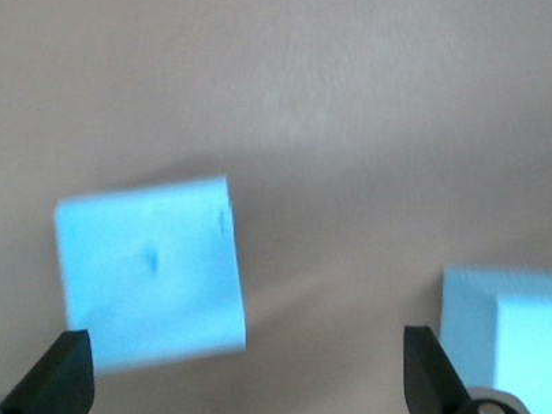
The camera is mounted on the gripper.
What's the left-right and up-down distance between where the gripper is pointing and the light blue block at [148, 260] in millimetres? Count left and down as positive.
36, -18
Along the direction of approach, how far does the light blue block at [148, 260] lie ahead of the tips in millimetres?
21
